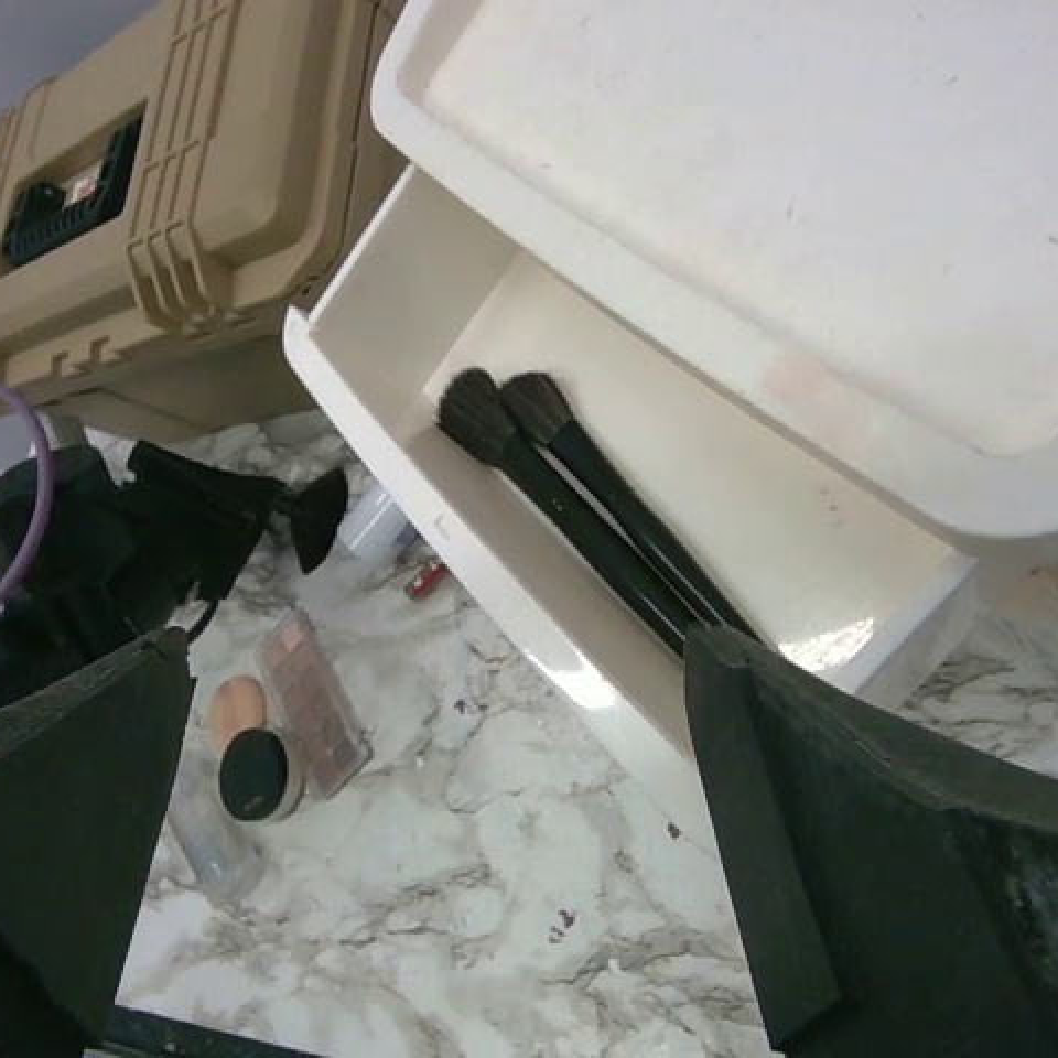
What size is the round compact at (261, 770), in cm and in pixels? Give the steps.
True size ≈ 6.0 cm
Endpoints: (261, 730), (261, 821)
Apparent size = 821 - 730 = 91 px
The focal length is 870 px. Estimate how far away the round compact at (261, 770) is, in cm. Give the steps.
Depth = focal length * true size / apparent size = 870 * 6.0 / 91 = 57.4 cm
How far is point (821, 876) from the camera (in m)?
0.094
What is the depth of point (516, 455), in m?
0.325
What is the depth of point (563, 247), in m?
0.236
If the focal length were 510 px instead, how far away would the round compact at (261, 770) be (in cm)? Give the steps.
Depth = focal length * true size / apparent size = 510 * 6.0 / 91 = 33.6 cm
